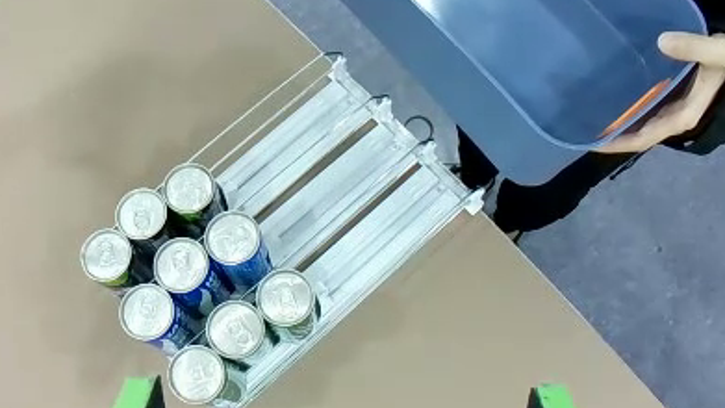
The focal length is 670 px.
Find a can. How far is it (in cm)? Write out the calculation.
Location: (201, 379)
Edges: (206, 347), (206, 403)
Size in pixels = 403 − 347 = 56 px
Actual size ≈ 4.9 cm
Distance from the camera = focal length × actual size / size in pixels = 670 × 4.9 / 56 = 58.6 cm
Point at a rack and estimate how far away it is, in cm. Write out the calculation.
Location: (345, 193)
Edges: (202, 148), (351, 310)
Size in pixels = √((351 − 202)² + (310 − 148)²) = 220 px
Actual size ≈ 26.1 cm
Distance from the camera = focal length × actual size / size in pixels = 670 × 26.1 / 220 = 79.5 cm
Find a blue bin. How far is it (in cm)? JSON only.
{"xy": [514, 0], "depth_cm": 54.9}
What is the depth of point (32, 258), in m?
0.744
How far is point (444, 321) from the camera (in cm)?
71.7
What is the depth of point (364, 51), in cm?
184.1
